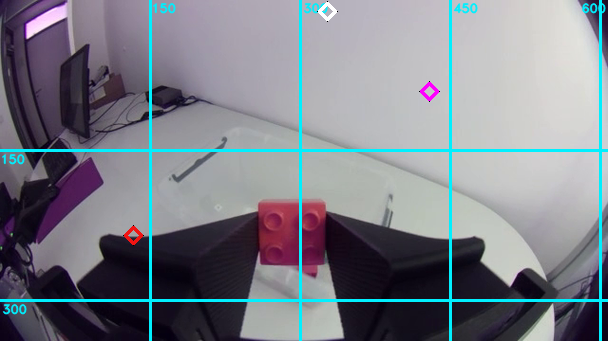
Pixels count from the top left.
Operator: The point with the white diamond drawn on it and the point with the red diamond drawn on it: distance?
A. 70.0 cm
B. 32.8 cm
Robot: A
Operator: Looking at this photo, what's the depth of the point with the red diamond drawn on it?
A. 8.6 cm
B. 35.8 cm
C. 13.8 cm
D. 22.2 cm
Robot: B
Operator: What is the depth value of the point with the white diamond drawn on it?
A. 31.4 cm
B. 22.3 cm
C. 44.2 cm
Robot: C
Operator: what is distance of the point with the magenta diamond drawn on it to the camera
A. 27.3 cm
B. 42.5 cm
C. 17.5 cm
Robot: B
